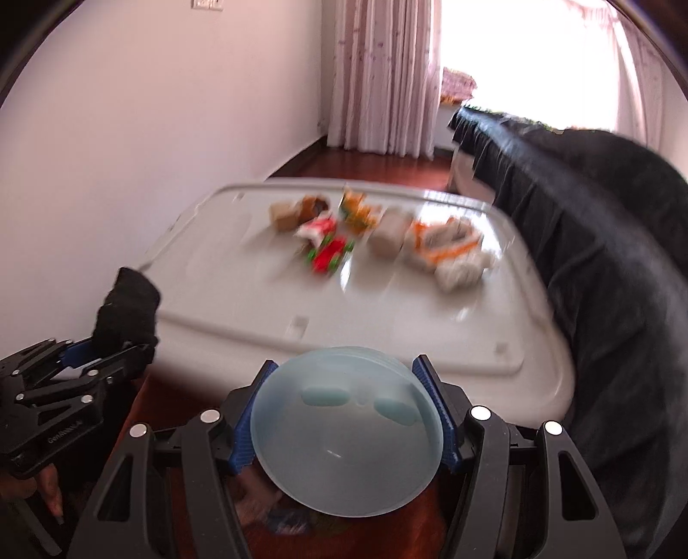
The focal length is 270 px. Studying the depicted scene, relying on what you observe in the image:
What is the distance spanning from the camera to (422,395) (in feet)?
0.25

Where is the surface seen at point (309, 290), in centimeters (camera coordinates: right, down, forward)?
(-4.4, -0.9, 31.3)

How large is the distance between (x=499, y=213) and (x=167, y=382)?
2.017 ft

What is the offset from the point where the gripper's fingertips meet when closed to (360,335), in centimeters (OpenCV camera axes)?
(1.4, 0.2, 14.0)

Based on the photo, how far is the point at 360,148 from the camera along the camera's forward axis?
69.73 inches

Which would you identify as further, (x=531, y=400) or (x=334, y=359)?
(x=531, y=400)

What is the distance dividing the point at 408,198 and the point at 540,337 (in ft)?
1.15

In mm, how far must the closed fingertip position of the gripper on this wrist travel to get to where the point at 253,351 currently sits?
157

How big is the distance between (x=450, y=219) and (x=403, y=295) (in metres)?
0.15

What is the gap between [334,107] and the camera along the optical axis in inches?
62.37

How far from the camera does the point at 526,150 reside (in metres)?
0.42

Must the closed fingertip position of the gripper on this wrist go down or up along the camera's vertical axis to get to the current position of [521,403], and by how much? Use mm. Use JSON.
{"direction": "down", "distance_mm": 68}

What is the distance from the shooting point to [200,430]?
63mm

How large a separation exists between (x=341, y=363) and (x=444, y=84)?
2197mm

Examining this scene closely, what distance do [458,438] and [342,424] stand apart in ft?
0.12

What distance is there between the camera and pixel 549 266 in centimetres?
32.1

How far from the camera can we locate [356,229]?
391mm

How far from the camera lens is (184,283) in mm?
319

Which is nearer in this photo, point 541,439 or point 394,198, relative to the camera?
point 541,439

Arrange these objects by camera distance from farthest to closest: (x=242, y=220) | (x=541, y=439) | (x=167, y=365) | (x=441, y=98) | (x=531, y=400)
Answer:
(x=441, y=98)
(x=242, y=220)
(x=167, y=365)
(x=531, y=400)
(x=541, y=439)

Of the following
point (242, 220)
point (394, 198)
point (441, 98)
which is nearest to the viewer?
point (242, 220)

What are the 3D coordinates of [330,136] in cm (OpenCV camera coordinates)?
(-12.1, -124.3, 176.0)

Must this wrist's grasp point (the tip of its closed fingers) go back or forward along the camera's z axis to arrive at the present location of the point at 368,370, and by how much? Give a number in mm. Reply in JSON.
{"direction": "back", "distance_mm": 47}

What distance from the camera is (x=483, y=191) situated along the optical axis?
74.3 cm

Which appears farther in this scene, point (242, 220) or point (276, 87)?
point (276, 87)

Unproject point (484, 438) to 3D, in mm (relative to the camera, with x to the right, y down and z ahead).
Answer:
(39, 40, 60)

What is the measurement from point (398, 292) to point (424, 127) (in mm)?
1845
